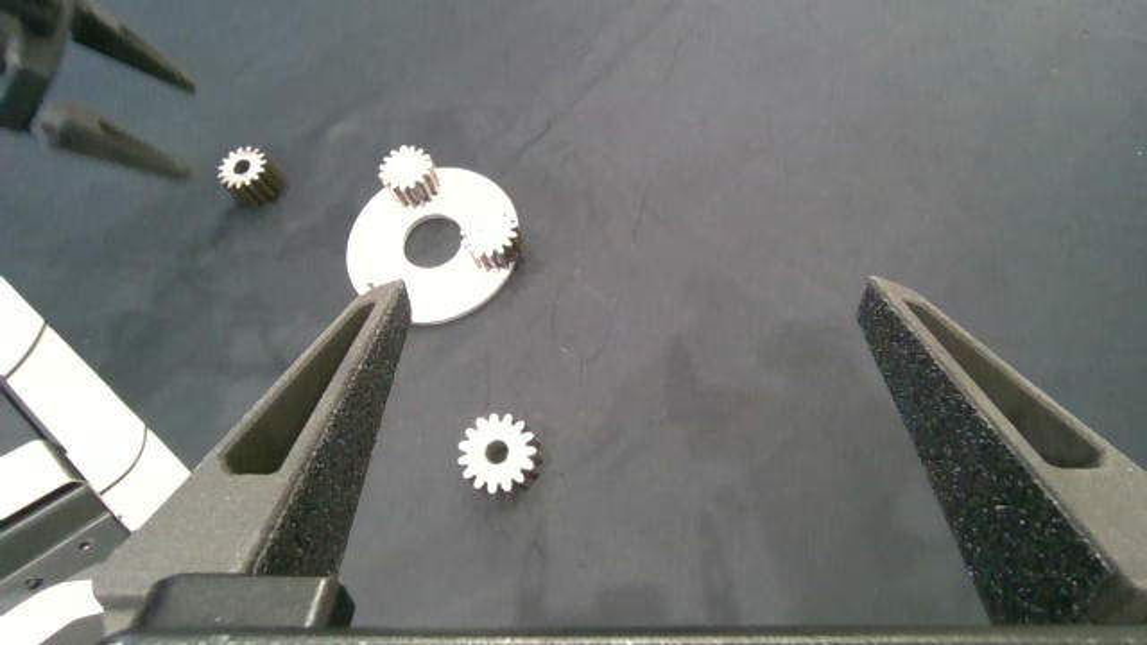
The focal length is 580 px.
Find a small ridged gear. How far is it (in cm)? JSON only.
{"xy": [253, 178], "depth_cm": 47.4}
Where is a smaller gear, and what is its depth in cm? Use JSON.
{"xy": [499, 457], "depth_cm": 39.9}
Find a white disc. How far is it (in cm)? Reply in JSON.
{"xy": [452, 287], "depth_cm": 44.4}
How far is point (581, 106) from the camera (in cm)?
51.3
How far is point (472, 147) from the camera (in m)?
0.51
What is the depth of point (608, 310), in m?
0.44
